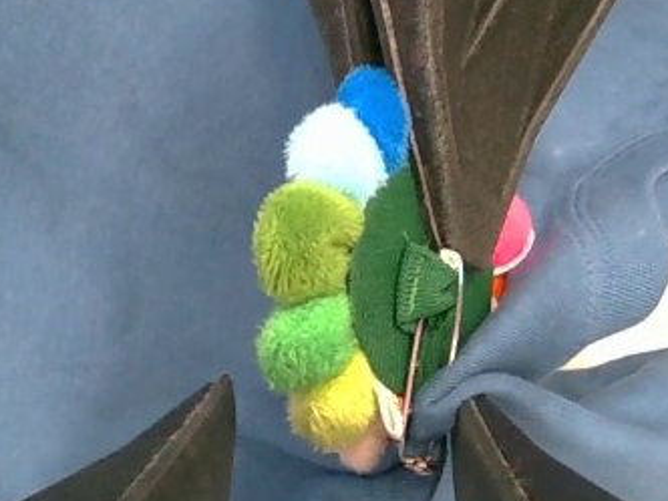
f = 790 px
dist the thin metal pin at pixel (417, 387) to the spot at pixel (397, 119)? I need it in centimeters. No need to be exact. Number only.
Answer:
5
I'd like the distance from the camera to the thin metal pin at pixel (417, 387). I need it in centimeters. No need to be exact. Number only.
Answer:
14
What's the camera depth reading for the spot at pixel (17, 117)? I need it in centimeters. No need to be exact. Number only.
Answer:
22
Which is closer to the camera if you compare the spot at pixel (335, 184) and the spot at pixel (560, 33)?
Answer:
spot at pixel (335, 184)
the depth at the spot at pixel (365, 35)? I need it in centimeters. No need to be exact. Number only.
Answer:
14
